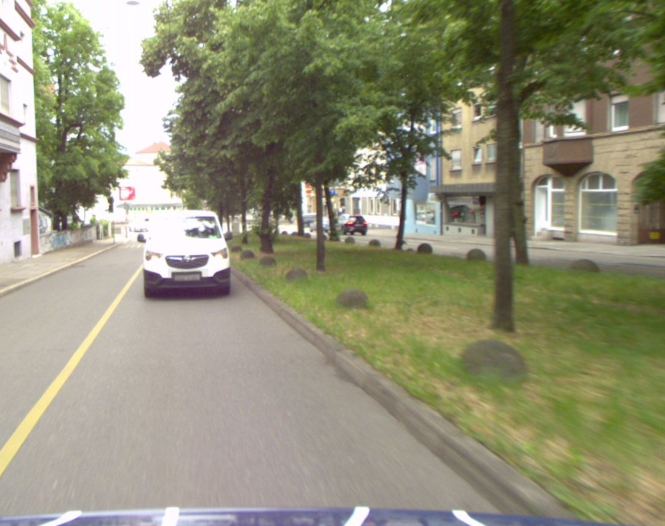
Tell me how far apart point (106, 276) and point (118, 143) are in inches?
922

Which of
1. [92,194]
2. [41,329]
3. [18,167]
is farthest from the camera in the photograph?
[92,194]

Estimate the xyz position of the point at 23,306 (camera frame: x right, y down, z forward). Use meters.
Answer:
(-6.79, 0.99, 10.61)

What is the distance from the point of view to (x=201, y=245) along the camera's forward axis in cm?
1197

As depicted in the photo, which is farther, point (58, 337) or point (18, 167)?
point (18, 167)

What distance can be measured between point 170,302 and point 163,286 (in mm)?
827

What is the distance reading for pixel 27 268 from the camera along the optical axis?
18.2 metres

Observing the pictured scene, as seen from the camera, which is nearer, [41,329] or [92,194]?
[41,329]

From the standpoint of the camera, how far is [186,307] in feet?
34.1

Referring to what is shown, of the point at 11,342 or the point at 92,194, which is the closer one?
the point at 11,342

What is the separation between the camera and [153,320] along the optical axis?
9027 mm

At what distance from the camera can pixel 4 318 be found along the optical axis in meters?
9.29

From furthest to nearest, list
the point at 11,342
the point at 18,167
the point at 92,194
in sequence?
1. the point at 92,194
2. the point at 18,167
3. the point at 11,342

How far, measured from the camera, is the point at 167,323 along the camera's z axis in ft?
28.8

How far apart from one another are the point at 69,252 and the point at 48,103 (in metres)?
8.57

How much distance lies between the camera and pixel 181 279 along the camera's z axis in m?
10.4

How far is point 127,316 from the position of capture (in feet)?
30.6

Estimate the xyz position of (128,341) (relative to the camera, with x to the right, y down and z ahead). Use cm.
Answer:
(-304, 113, 745)

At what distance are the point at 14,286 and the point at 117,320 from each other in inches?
259

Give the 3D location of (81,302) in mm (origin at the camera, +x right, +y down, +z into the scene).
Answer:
(-5615, 904, 11017)

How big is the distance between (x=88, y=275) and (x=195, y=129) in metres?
6.56

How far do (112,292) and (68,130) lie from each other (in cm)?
2688

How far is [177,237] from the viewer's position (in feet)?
41.5
